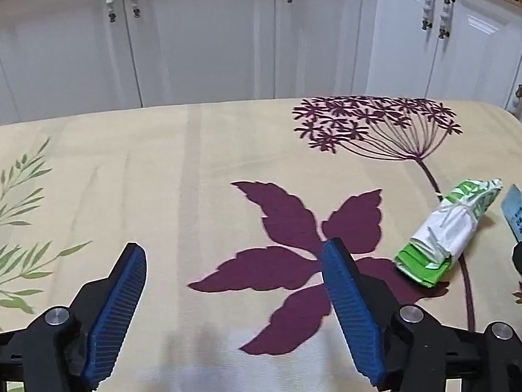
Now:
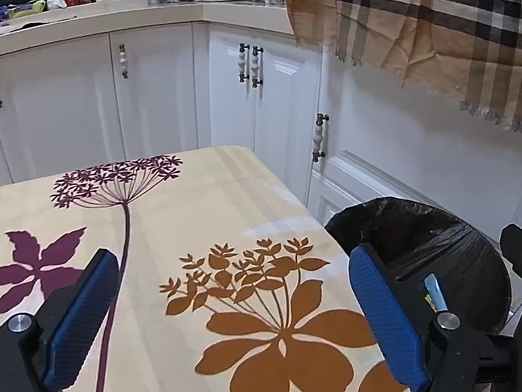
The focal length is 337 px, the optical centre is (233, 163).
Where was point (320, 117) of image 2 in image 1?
[521, 89]
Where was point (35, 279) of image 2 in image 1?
hidden
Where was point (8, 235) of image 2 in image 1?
[240, 188]
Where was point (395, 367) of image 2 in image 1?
on the gripper
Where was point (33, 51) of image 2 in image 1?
out of view
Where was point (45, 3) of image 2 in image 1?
out of view
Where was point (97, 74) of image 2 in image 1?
out of view
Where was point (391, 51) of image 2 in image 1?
out of view
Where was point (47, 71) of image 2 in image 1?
out of view
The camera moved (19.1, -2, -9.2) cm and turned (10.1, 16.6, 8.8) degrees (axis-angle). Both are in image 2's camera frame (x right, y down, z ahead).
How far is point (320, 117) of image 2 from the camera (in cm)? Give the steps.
Match in image 1: (521, 89)
Lens distortion: too large to triangulate
Depth by eye ≈ 71.4 cm
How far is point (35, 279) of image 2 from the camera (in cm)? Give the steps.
Match in image 1: hidden, so can't triangulate
Depth by eye ≈ 25.0 cm
